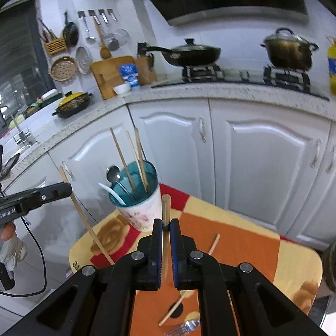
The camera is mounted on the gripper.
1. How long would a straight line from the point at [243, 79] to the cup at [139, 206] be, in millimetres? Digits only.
566
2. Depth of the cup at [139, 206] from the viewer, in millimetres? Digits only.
313
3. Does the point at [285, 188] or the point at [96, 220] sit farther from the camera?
point at [96, 220]
